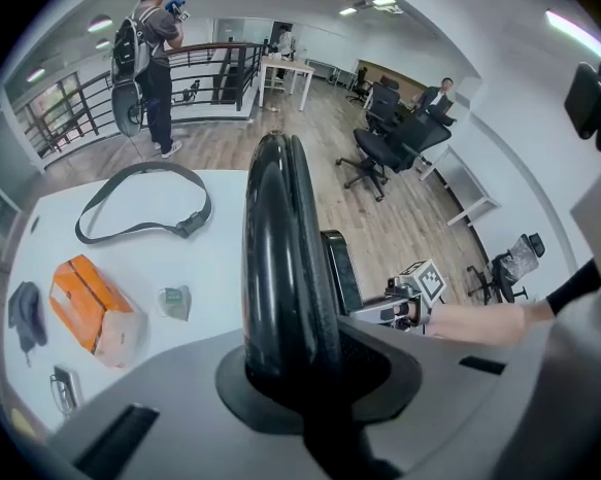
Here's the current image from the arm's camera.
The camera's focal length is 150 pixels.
Q1. Locate a white table with one point.
A1. (221, 282)

Q2. Order point (384, 191) and point (225, 233) by distance to the camera: which is closest?
A2. Point (225, 233)

